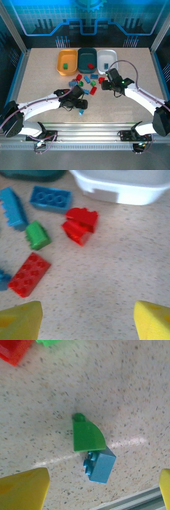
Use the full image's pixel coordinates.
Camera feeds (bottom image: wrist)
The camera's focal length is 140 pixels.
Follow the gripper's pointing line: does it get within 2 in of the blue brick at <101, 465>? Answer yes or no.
Yes

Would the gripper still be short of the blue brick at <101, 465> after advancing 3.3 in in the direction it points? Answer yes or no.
No

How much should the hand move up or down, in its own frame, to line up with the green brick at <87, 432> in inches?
Roughly 0.3 in up.

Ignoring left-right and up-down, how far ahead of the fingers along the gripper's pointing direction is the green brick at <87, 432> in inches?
About 1.7 in.

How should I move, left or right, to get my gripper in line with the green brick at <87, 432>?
From what I can see, left.

